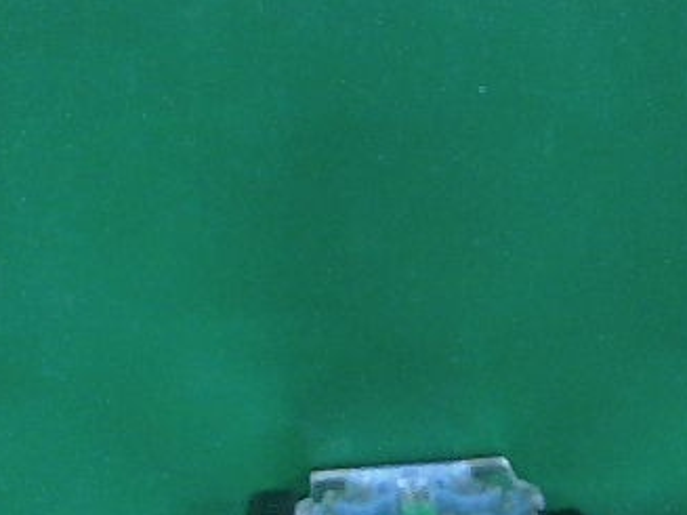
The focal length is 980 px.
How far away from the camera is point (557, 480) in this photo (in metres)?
0.162

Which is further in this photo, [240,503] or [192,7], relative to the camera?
[240,503]

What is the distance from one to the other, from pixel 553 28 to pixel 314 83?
3.7 cm

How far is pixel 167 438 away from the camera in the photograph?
0.155 meters

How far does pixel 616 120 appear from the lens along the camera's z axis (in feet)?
0.483

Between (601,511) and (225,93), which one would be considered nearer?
(225,93)

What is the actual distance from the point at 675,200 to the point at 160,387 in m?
0.085

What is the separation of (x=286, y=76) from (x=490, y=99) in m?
0.031

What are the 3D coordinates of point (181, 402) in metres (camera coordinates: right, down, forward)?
(-0.025, 0.022, 0.154)

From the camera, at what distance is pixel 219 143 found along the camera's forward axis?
5.66 inches

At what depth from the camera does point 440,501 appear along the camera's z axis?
5.93 inches

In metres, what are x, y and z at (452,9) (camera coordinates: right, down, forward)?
(0.016, -0.036, 0.142)

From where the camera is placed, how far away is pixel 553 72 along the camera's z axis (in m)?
0.145

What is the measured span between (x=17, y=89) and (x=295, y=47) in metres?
0.040

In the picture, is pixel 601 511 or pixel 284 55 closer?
pixel 284 55

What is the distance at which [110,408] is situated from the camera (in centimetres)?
15.3

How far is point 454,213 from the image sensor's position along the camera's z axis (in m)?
0.149

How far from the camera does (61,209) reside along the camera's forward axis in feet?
0.472

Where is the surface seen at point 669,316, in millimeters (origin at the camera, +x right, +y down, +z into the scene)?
(52, 9, 156)

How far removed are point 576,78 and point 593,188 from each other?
0.056ft
